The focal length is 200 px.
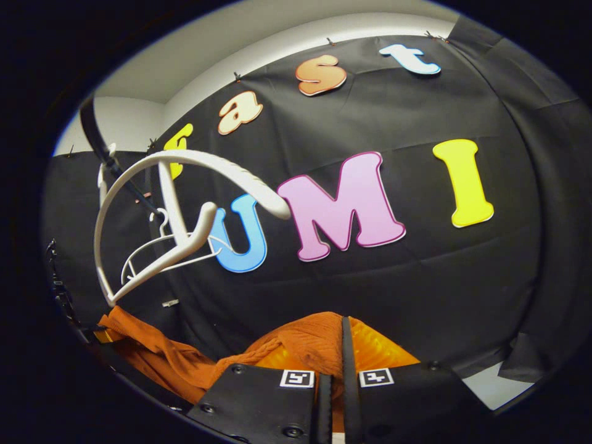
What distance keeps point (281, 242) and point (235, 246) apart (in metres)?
0.205

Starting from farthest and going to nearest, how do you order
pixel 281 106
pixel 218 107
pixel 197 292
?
1. pixel 197 292
2. pixel 218 107
3. pixel 281 106

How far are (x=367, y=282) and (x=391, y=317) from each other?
0.178 m

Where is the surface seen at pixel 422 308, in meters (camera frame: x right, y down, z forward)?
(0.391, 0.317, 0.479)

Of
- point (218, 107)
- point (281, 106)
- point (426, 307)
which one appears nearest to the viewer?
point (426, 307)

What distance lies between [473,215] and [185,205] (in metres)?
1.129

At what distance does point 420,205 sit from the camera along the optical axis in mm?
471

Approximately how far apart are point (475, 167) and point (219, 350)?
62.23 inches

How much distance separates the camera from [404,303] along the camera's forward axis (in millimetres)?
502

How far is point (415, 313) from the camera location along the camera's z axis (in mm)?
488

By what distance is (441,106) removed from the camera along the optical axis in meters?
0.404

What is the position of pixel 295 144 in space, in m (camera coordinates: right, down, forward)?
(-0.012, -0.287, 0.605)

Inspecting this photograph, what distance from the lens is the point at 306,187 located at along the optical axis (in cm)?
59.3

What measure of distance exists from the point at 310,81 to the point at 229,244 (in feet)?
2.533

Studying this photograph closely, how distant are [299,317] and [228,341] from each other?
57.0cm

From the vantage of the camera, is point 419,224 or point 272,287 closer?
point 419,224

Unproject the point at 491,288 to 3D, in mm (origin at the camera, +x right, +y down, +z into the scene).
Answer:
(643, 261, 377)

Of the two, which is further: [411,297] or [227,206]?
[227,206]

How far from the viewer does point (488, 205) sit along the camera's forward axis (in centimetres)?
38.1

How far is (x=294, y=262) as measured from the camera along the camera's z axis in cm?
63.7

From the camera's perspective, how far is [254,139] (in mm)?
666

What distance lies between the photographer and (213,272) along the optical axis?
799 mm
